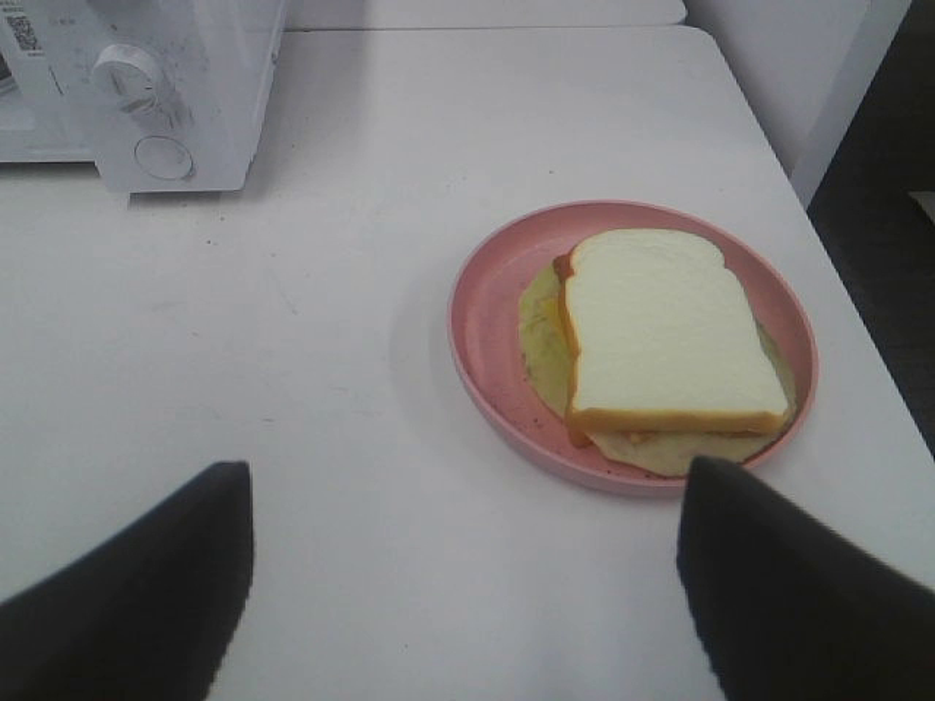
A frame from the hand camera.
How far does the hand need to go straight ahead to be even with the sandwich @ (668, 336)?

Roughly 24.9 centimetres ahead of the tips.

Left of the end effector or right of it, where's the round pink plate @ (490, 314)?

Right for the round pink plate @ (490, 314).

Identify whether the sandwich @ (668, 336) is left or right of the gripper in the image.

Easy: right.

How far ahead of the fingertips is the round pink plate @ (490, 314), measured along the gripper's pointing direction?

That'd be 31.4 centimetres.

